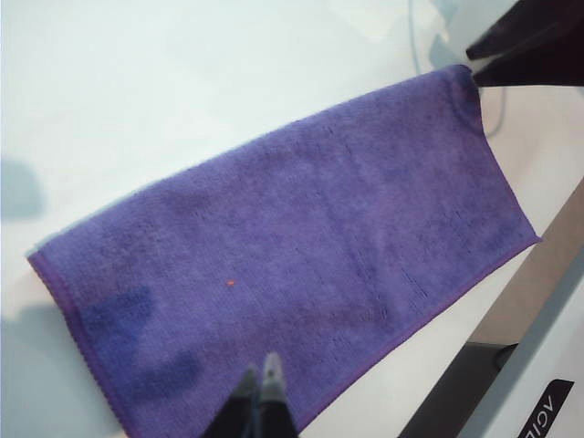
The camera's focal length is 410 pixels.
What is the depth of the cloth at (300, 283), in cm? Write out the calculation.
True size ≈ 14.9 cm
Edge pixels: (241, 147), (346, 387)
Size in pixels = √((346 − 241)² + (387 − 147)²) = 262 px
Depth = focal length × true size / size in pixels = 410 × 14.9 / 262 = 23.3 cm
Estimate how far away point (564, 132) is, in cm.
40.0
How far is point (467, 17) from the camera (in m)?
0.342
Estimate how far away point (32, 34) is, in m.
0.188
